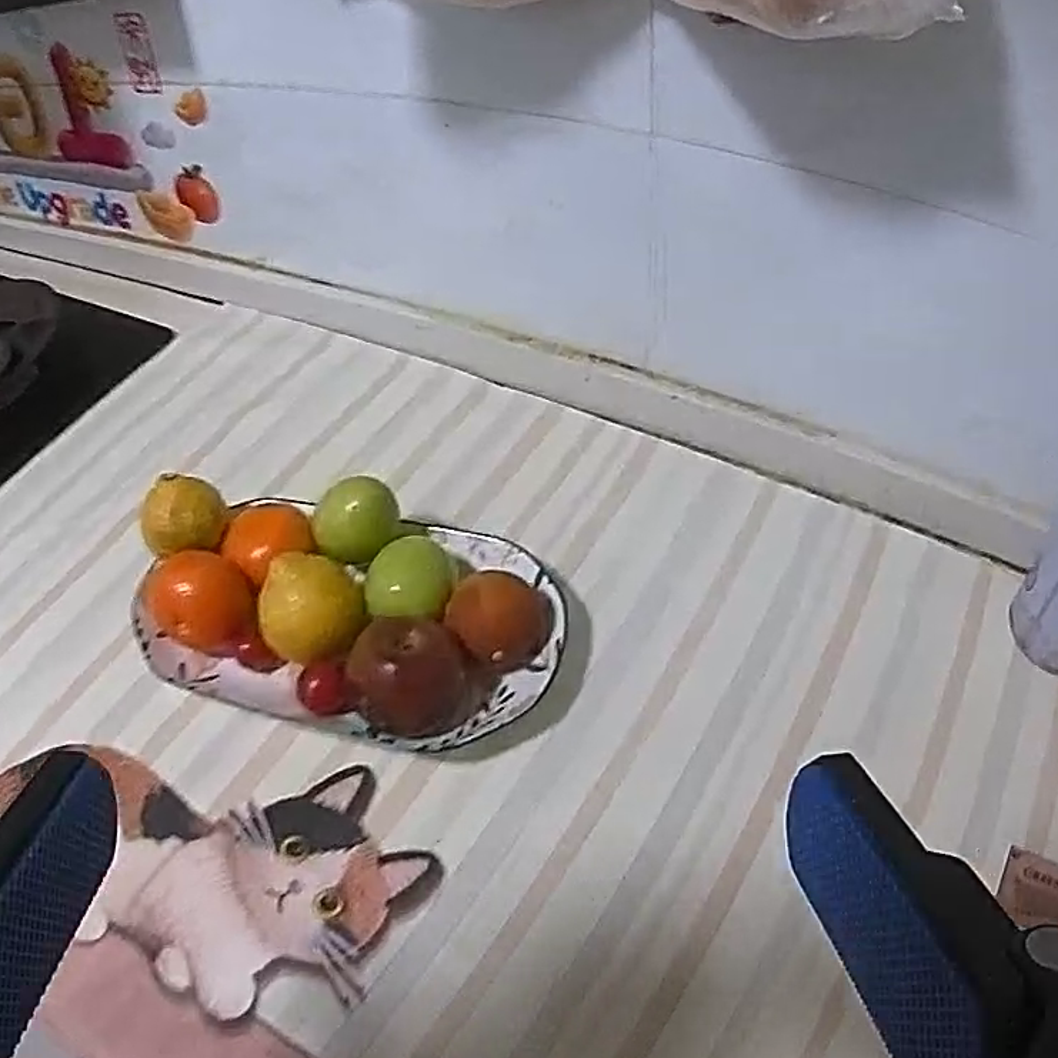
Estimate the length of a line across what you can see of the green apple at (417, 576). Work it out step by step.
True span ≈ 5.1 cm
Edges: (367, 575), (454, 577)
Span in pixels = √((454 - 367)² + (577 - 575)²) = 87 px
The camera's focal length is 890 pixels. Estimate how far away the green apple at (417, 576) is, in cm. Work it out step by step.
Depth = focal length · true span / span in pixels = 890 · 5.1 / 87 = 52.2 cm
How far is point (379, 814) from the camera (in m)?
0.470
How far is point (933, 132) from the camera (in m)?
0.390
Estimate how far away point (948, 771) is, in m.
0.439
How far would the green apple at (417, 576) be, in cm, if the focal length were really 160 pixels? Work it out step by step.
Depth = focal length · true span / span in pixels = 160 · 5.1 / 87 = 9.4 cm
